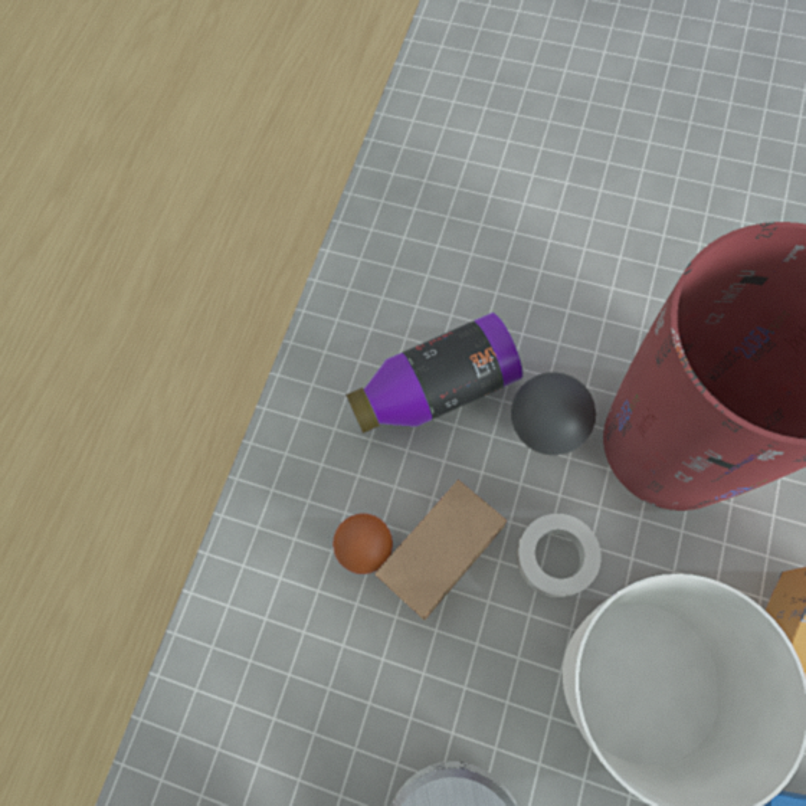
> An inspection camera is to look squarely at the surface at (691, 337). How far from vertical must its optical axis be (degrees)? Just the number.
87
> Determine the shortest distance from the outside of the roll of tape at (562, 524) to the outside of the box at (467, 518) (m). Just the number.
0.013
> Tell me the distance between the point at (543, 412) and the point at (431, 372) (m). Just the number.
0.078
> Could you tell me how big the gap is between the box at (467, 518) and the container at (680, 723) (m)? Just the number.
0.074
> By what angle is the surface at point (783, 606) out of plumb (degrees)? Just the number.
0
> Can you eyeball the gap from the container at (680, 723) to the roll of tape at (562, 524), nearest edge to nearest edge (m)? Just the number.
0.014
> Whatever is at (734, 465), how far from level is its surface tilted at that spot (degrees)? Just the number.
89
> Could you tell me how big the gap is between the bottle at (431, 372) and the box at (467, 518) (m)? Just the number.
0.047
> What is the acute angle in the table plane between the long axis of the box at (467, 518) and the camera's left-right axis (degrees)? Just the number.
48
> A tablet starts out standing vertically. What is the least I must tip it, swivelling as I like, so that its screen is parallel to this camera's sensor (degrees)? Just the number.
71
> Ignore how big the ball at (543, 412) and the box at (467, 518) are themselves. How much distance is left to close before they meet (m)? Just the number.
0.048
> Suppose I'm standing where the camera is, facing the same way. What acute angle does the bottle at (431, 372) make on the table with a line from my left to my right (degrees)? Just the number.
24
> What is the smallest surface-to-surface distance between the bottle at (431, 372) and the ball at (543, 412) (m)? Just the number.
0.005
